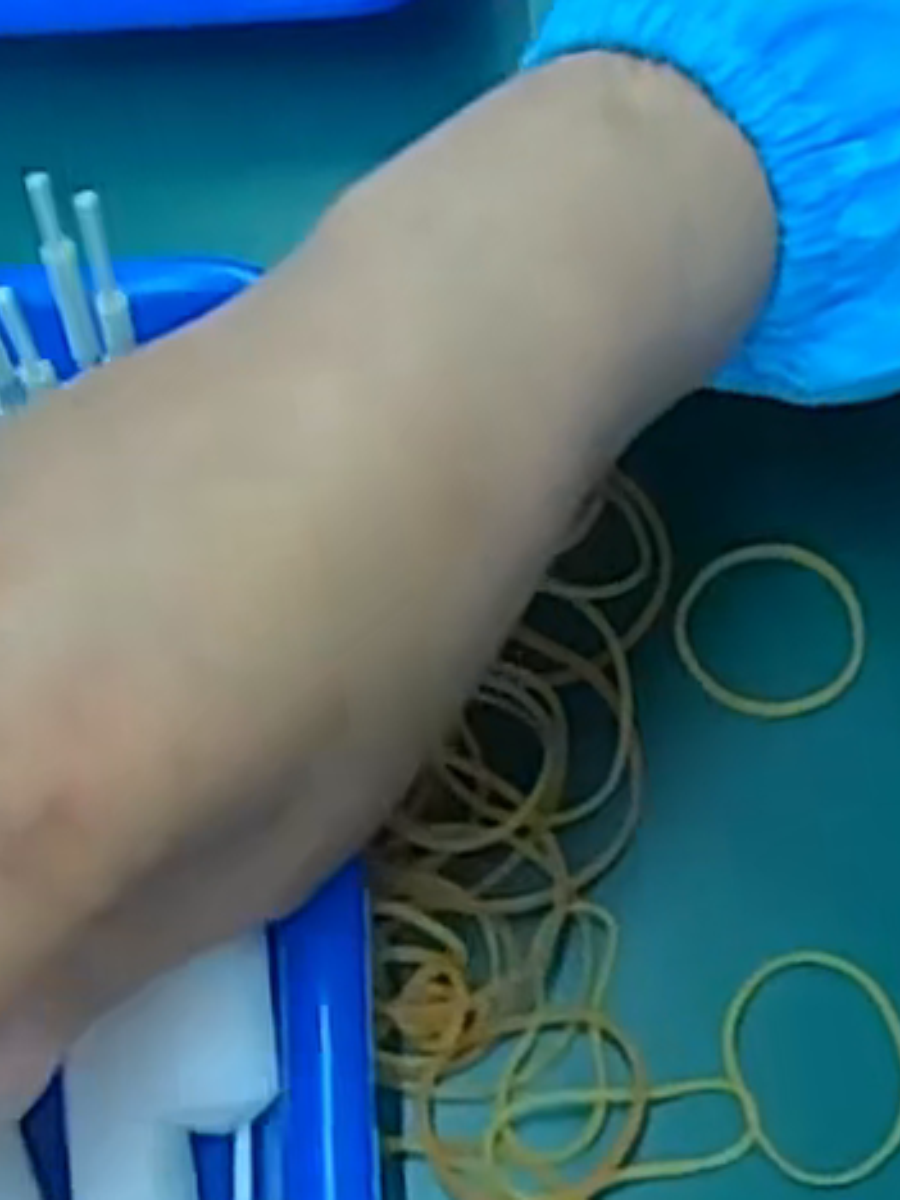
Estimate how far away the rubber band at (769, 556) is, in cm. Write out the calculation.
Opposite edges: (671, 631), (867, 631)
Actual size ~ 3.4 cm
Size in pixels = 867 - 671 = 196 px
Focal length ~ 1780 px
Depth = focal length * actual size / size in pixels = 1780 * 3.4 / 196 = 30.9 cm
